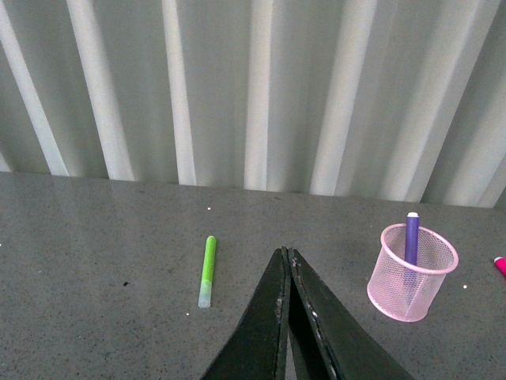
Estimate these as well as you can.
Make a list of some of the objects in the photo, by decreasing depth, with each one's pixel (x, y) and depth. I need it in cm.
- pink marker: [500, 262]; 50.4 cm
- green marker: [205, 294]; 42.0 cm
- purple marker: [412, 223]; 40.8 cm
- pink mesh cup: [402, 290]; 38.5 cm

